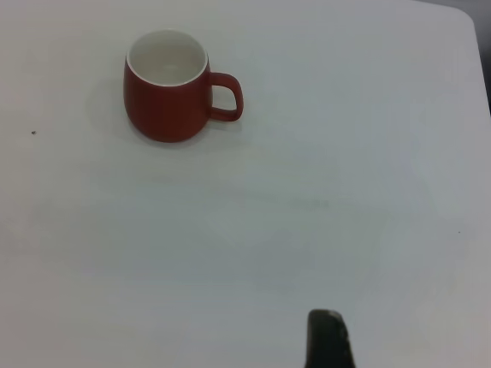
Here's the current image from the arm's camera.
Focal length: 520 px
Which thirds line would the red cup have to cross the centre of the frame to reach: left or right?
Answer: right
Which way should the gripper drift, right or left, to steer clear of the red cup?
Answer: right
